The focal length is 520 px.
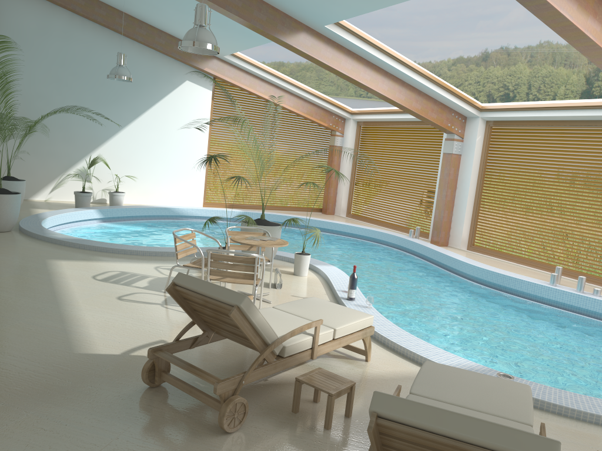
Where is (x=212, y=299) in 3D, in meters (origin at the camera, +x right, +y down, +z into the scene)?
(-0.58, 0.49, 3.44)

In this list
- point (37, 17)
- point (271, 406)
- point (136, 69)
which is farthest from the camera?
point (136, 69)

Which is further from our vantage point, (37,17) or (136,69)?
(136,69)

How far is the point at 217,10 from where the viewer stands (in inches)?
357

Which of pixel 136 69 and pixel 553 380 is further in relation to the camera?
pixel 136 69

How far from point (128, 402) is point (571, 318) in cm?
699

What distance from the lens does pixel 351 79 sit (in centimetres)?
1046

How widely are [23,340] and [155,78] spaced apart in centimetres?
1053

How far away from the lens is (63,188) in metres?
13.0

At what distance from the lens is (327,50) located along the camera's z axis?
9995 mm

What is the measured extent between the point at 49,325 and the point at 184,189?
9.96m

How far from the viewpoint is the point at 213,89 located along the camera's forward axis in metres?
14.6

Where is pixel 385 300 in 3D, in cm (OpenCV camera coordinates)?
(128, 114, 789)

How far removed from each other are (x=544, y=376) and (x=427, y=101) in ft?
24.0

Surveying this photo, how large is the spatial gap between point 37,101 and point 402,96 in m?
8.51

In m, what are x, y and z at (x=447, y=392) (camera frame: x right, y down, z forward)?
(0.90, 1.03, 3.20)

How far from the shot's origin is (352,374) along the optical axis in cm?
439

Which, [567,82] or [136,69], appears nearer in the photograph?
[136,69]

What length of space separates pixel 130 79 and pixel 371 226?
7460 mm

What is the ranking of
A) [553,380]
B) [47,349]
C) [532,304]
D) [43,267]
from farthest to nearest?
[532,304]
[43,267]
[553,380]
[47,349]

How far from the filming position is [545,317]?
26.0 ft

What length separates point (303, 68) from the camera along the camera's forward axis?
70.2 ft

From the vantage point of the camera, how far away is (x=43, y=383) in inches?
145
